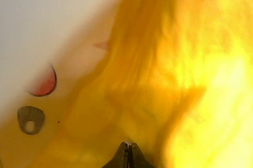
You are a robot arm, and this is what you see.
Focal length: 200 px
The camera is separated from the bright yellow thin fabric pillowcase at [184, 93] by 13.8 cm.
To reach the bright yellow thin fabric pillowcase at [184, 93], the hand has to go right.
